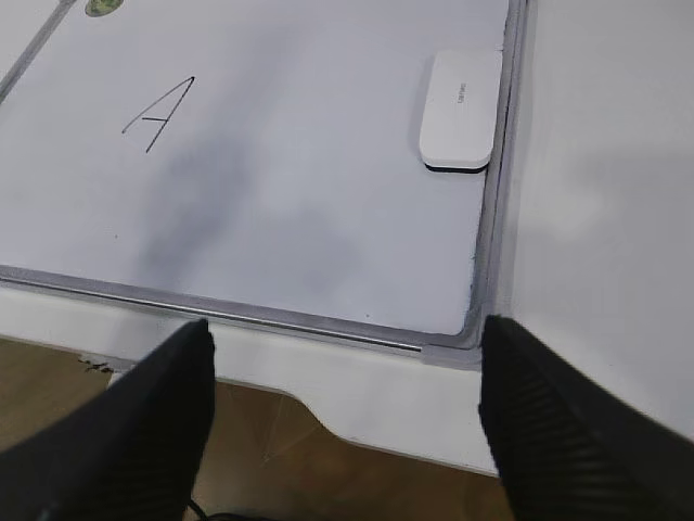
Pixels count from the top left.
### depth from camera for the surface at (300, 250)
About 44.8 cm.

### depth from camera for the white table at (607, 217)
About 42.1 cm.

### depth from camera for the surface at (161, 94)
About 58.9 cm.

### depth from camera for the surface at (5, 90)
About 65.0 cm.

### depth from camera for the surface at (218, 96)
About 56.9 cm.

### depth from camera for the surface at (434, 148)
About 44.6 cm.

